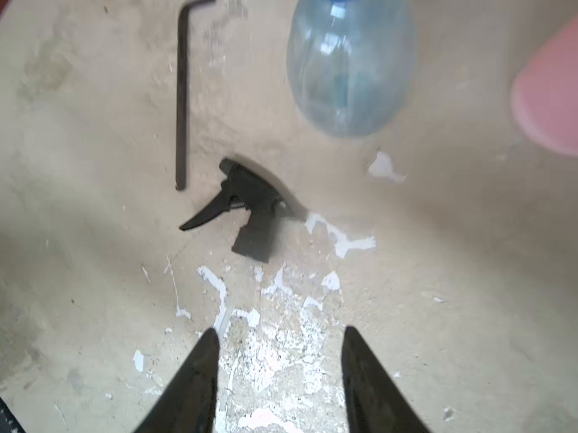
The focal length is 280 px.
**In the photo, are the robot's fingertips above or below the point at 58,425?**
Above.

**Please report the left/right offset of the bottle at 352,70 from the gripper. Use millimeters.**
Right by 43 millimeters.

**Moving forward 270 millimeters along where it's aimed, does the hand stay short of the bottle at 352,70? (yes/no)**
No.

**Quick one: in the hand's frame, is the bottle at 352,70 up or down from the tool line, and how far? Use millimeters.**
Up by 69 millimeters.

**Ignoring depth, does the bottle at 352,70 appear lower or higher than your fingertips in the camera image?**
Higher.

